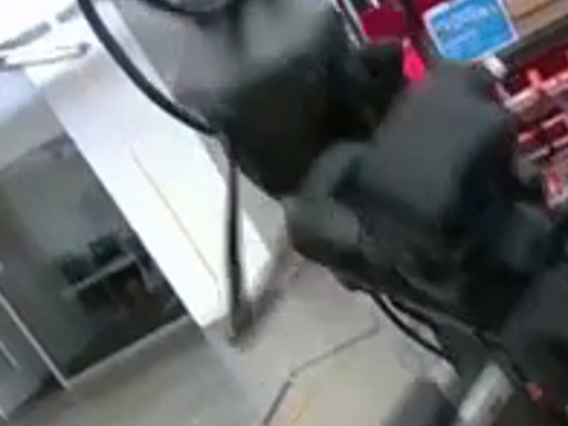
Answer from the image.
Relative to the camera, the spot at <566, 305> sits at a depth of 29.5 cm.
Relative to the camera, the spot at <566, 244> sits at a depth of 31.3 cm.
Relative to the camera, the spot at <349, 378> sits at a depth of 477.9 cm.
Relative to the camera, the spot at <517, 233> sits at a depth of 31.5 cm.
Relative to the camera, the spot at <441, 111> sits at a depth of 30.4 cm.
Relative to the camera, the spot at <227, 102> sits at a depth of 33.6 cm.
